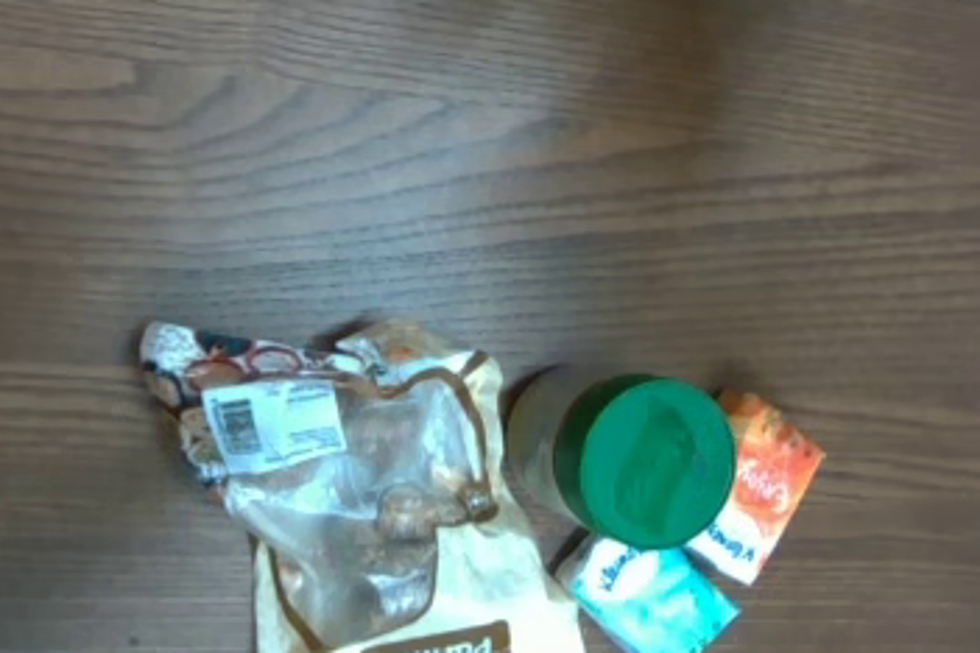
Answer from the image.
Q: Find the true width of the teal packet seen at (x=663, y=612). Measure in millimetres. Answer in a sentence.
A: The width of the teal packet seen at (x=663, y=612) is 49 mm.
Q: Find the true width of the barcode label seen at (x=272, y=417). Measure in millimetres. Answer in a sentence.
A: The width of the barcode label seen at (x=272, y=417) is 47 mm.
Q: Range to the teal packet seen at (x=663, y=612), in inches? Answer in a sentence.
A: Looking through the camera, the teal packet seen at (x=663, y=612) is about 16.1 in away.
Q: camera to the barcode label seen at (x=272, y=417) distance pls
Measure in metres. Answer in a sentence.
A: The z-distance from the camera to the barcode label seen at (x=272, y=417) is 0.346 m.
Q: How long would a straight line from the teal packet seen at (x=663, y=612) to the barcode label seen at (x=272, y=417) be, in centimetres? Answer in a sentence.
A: The vector from the teal packet seen at (x=663, y=612) to the barcode label seen at (x=272, y=417) has a length of 19.9 cm.
